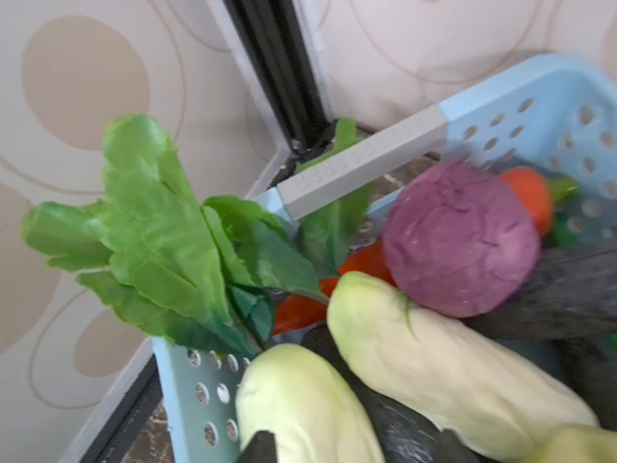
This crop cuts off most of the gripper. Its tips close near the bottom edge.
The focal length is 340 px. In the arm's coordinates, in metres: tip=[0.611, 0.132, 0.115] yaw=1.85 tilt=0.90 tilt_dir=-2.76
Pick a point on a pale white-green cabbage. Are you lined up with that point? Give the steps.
Pale white-green cabbage: pixel (323, 449)
Spot straight below the gripper: (359, 449)
Gap right in the picture ≈ -0.011 m
Gap up in the picture ≈ 0.001 m
Picture right, in the arm's axes = (cos(yaw), sin(yaw)) = (cos(1.85), sin(1.85)) = (-0.276, 0.961)
Picture up, in the arm's axes = (-sin(yaw), cos(yaw)) = (-0.961, -0.276)
Move = gap right × picture right + gap up × picture up = -0.011 × (-0.276, 0.961) + 0.001 × (-0.961, -0.276) = (0.002, -0.011) m
Target = tip + move = (0.611, 0.132) + (0.002, -0.011) = (0.613, 0.121) m
Distance to move = √(0.002² + (-0.011)²) = 0.011 m
Lined up (within 0.02 m)? 0.011 < 0.02, so yes
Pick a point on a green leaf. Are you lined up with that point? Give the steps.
Green leaf: pixel (152, 231)
Spot straight below the gripper: (359, 449)
Gap right in the picture ≈ -0.066 m
Gap up in the picture ≈ 0.065 m
Picture right, in the arm's axes = (cos(yaw), sin(yaw)) = (cos(1.85), sin(1.85)) = (-0.276, 0.961)
Picture up, in the arm's axes = (-sin(yaw), cos(yaw)) = (-0.961, -0.276)
Move = gap right × picture right + gap up × picture up = -0.066 × (-0.276, 0.961) + 0.065 × (-0.961, -0.276) = (-0.044, -0.081) m
Target = tip + move = (0.611, 0.132) + (-0.044, -0.081) = (0.567, 0.051) m
Distance to move = √((-0.044)² + (-0.081)²) = 0.092 m
Lined up (within 0.02 m)? 0.092 ≥ 0.02, so no
